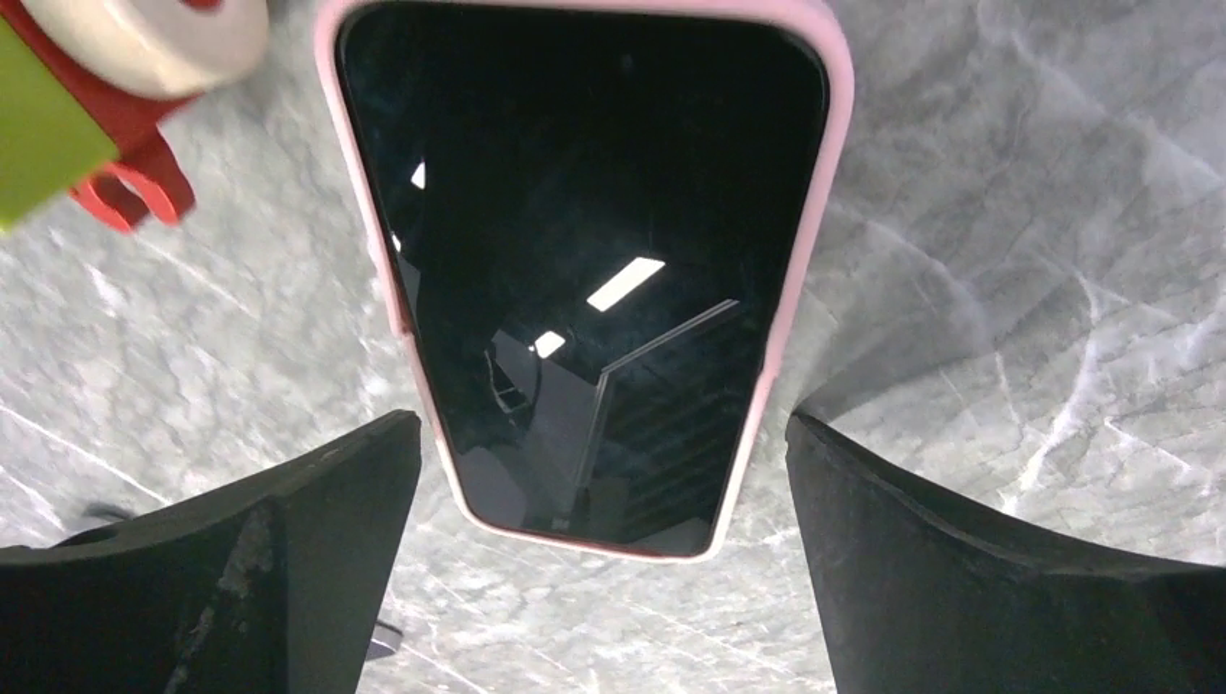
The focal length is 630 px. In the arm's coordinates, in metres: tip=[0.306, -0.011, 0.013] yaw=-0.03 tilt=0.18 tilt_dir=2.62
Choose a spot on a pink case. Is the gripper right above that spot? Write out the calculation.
Pink case: at (819, 29)
Spot straight below the gripper: (600, 422)
Error right in the image ≈ 0.031 m
Error up in the image ≈ 0.090 m
Image right, in the arm's axes = (cos(yaw), sin(yaw)) = (cos(-0.03), sin(-0.03)) = (1.000, -0.030)
Image up, in the arm's axes = (-sin(yaw), cos(yaw)) = (0.030, 1.000)
Move = error right * image right + error up * image up = 0.031 * (1.000, -0.030) + 0.090 * (0.030, 1.000) = (0.034, 0.089) m
Target = tip + move = (0.306, -0.011) + (0.034, 0.089) = (0.340, 0.078) m
Length of the move = sqrt(0.034^2 + 0.089^2) = 0.095 m
Lined up (within 0.02 m)? 0.095 >= 0.02, so no
